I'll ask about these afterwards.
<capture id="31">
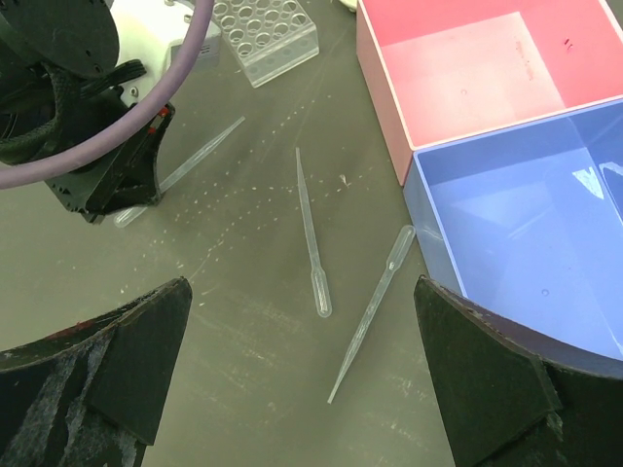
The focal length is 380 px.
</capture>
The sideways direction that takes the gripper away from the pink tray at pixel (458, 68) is left.
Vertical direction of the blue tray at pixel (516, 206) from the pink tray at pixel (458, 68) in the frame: down
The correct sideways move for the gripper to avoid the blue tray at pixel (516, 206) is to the left.
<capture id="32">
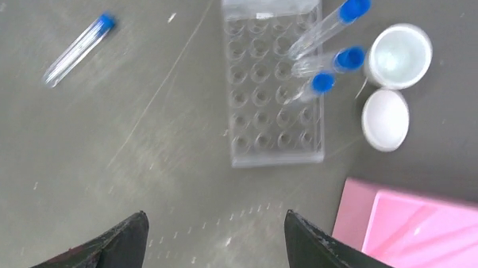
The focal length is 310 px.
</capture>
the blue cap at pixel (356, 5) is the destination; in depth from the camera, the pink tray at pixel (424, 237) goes closer
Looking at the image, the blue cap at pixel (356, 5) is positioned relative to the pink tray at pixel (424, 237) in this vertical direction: up.
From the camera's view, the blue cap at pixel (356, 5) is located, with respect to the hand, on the right.
